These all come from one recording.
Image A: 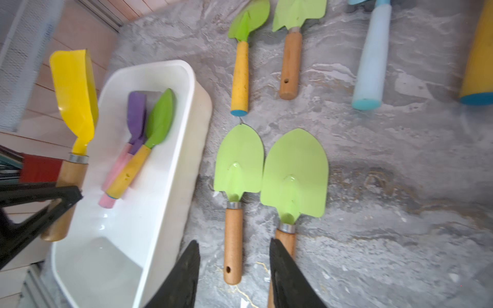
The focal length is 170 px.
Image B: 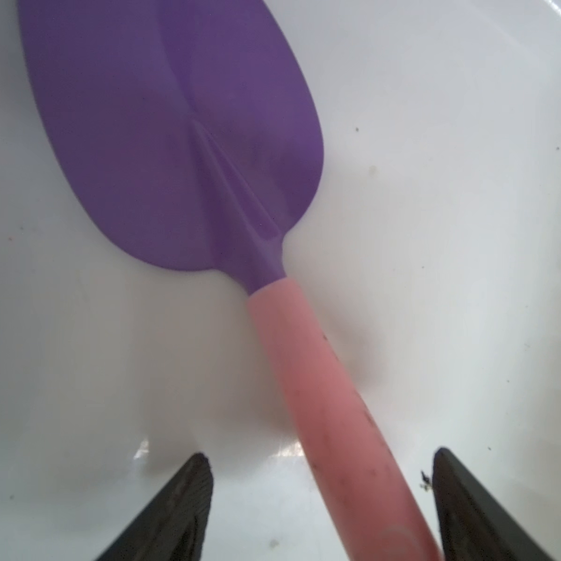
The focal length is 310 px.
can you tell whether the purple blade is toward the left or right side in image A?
Left
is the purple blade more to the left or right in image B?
Left
